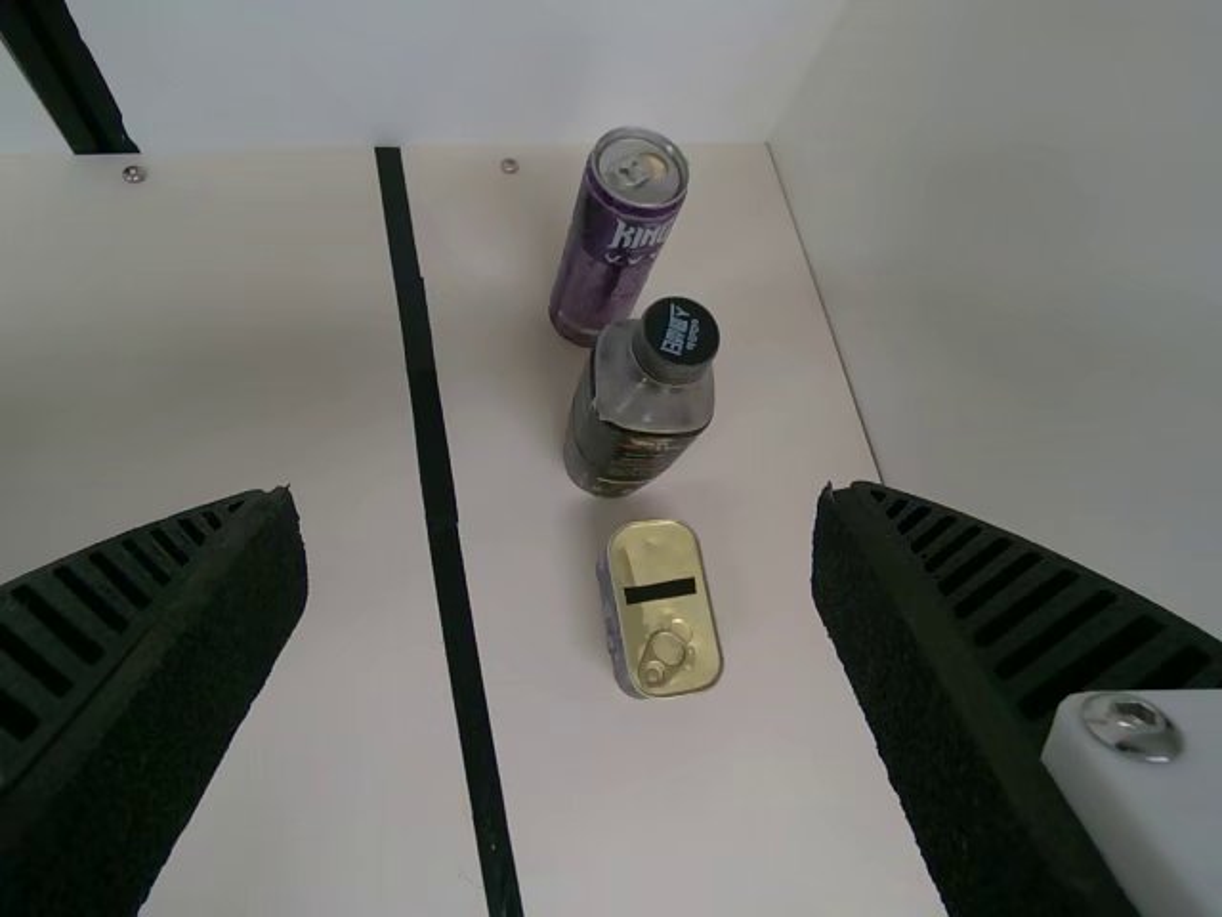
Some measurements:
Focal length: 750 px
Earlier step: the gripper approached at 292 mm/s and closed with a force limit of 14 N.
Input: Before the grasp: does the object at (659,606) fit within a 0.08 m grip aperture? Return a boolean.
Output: True
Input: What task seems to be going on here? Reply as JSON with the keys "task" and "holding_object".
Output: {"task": "reaching toward packaged food and drink items, perhaps to pick one up", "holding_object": false}
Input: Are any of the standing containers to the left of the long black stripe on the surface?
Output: No, they are all to the right of the stripe.
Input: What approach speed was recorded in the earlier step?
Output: 292 mm/s
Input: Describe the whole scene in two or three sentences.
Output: A gripper with two dark, padded fingers is open above a pale surface with a black stripe running along it. To the right of the stripe stand a purple drink can, a bottle with a black cap and a rectangular tin with a pull ring, roughly in a line. Plain white walls rise at the back and on the right.
